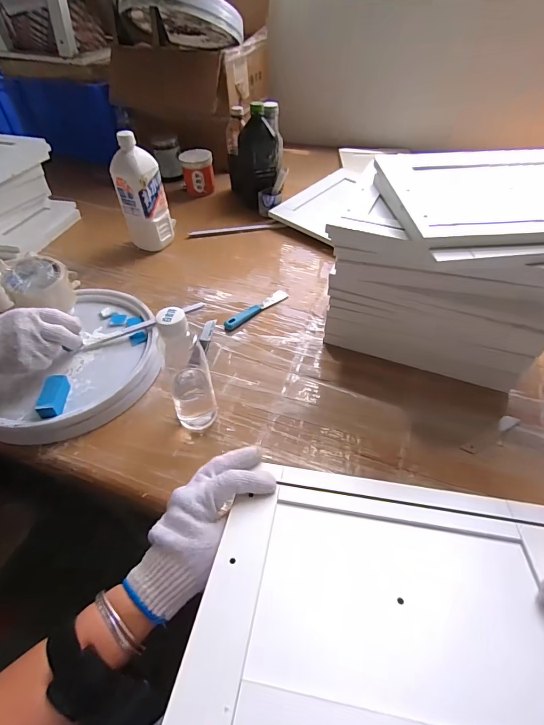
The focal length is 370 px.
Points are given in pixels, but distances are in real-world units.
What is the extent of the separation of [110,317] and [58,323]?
0.388 feet

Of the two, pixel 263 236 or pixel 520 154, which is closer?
pixel 520 154

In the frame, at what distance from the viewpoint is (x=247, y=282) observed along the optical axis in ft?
2.490

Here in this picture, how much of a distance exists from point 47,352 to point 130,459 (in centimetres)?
19.6

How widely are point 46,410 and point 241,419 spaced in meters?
0.261

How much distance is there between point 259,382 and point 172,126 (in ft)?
2.936

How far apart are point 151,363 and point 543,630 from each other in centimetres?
51.1

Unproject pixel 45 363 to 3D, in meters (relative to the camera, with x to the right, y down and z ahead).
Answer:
(-0.321, 0.002, 0.529)

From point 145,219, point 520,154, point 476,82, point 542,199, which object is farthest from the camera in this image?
point 476,82

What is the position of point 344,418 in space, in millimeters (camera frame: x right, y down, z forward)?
(103, 80, 529)

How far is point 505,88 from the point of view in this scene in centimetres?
129.1

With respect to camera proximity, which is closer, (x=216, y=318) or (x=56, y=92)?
(x=216, y=318)

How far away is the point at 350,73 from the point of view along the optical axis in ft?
5.118

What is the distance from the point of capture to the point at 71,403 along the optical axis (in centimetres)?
52.7

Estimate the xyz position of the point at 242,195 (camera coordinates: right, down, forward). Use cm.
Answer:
(-7.4, -42.1, 94.3)

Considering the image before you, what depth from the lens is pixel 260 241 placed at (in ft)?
2.928

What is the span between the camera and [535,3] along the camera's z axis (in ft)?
3.641

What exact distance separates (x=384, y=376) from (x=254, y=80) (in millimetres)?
984

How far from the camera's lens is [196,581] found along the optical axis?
30.1 cm

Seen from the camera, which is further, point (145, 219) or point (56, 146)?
point (56, 146)

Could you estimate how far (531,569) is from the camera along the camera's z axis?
0.296 m

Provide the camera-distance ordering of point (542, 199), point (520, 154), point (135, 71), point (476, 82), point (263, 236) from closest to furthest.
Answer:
1. point (542, 199)
2. point (520, 154)
3. point (263, 236)
4. point (135, 71)
5. point (476, 82)

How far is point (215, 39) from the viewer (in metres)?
1.063
